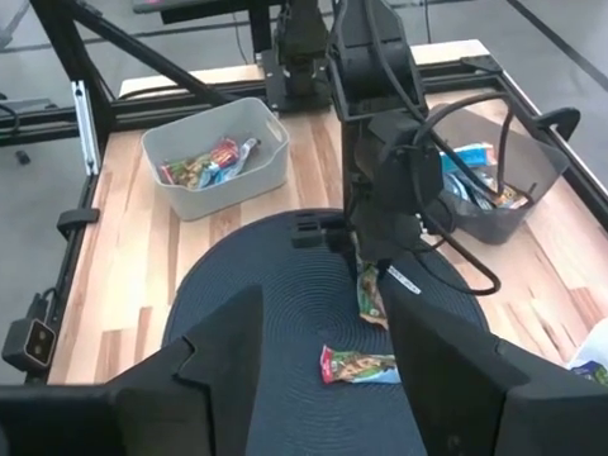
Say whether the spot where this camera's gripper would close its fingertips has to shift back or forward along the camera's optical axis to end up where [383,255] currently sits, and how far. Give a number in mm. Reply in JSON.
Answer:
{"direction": "forward", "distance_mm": 304}

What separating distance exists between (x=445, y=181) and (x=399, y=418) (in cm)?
32.8

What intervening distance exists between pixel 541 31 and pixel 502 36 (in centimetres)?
27.1

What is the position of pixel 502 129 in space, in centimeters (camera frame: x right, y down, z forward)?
(27.9, -13.8, 59.0)

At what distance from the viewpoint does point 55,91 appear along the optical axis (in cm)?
239.0

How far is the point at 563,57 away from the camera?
249.5 cm

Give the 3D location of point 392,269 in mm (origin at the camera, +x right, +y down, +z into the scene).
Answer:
(113, 53, 536)

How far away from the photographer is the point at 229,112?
25.63 inches

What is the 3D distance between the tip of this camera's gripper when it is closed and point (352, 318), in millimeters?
399

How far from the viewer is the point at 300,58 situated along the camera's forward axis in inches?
27.32

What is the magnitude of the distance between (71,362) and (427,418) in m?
0.500

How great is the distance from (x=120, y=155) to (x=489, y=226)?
0.597 metres

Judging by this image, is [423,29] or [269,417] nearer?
[269,417]

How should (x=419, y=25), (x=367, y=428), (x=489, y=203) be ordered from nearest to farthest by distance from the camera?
(x=367, y=428) → (x=489, y=203) → (x=419, y=25)

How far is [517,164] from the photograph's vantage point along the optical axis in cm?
60.3

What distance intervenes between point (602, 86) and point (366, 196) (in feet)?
8.321

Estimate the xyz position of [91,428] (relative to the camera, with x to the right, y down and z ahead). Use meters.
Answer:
(-0.019, 0.018, 0.035)

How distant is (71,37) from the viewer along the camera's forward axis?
2.017ft

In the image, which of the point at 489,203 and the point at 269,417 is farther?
the point at 489,203

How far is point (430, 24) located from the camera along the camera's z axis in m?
2.810

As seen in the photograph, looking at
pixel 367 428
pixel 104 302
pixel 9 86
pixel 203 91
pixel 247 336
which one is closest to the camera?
pixel 247 336

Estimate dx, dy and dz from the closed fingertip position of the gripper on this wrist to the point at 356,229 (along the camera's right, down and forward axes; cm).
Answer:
(4.8, -1.7, 32.4)

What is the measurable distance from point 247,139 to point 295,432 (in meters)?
0.448

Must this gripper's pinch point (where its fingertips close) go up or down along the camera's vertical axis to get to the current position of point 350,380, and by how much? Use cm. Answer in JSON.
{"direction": "down", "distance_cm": 14.2}

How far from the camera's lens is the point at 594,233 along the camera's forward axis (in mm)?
568

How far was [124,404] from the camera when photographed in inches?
1.36
